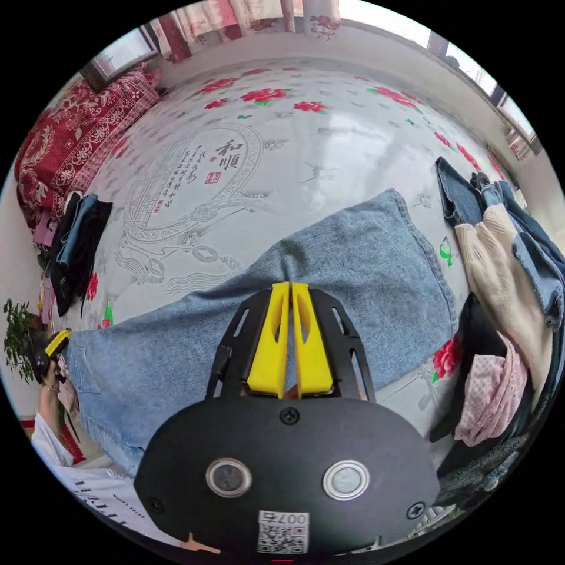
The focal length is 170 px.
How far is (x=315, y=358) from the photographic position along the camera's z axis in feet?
0.227

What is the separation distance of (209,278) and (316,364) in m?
0.205

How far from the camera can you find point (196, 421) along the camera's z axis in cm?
4.1

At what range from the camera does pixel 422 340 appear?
0.184m

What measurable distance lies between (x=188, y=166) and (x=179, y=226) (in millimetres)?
157

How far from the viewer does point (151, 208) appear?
0.256 m

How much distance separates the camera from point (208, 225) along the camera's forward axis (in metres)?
0.236

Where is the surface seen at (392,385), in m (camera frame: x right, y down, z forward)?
(0.158, 0.139, 0.185)

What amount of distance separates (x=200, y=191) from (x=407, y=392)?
48.0 cm

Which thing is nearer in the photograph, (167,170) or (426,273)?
(426,273)

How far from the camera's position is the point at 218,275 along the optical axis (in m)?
0.225

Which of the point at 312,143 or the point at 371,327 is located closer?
the point at 371,327

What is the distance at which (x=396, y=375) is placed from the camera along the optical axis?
0.181 m

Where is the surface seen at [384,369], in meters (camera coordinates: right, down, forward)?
(0.134, 0.106, 0.181)

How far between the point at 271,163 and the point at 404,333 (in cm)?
34.3

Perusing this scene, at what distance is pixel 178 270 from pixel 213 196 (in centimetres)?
13.7

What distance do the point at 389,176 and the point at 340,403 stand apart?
1.152 ft

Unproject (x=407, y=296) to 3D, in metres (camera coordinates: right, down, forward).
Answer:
(0.172, 0.010, 0.191)

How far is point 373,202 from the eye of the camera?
0.215 metres

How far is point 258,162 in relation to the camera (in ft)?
0.803
